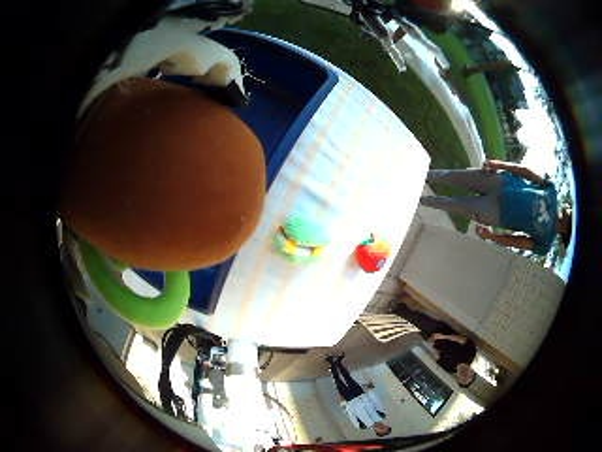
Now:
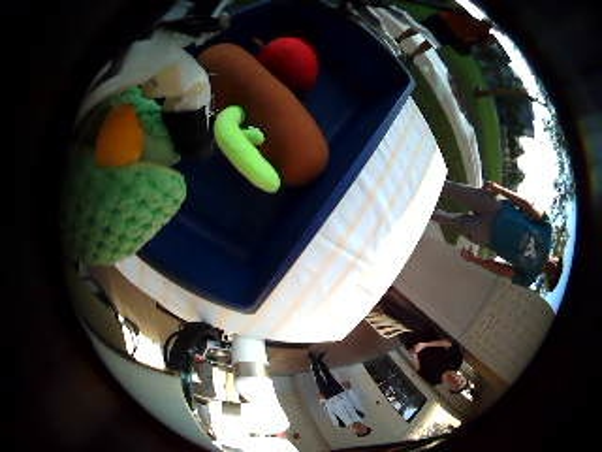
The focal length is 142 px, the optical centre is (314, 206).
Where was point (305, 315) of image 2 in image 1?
[286, 320]
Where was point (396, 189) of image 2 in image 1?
[360, 188]
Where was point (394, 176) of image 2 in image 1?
[355, 175]
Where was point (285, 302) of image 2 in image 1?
[261, 307]
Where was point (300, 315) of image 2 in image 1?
[280, 320]
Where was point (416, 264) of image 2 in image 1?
[427, 257]
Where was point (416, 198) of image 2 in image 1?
[392, 194]
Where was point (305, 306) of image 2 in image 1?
[283, 311]
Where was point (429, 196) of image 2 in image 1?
[411, 189]
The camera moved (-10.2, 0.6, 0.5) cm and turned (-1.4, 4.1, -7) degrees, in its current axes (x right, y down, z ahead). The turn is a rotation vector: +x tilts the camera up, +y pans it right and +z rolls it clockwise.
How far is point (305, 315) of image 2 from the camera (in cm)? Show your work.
In image 1: (286, 320)
Lens distortion: too large to triangulate
Depth ~ 28.5 cm
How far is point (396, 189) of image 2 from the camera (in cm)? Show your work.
In image 1: (360, 188)
Lens distortion: too large to triangulate
Depth ~ 29.0 cm
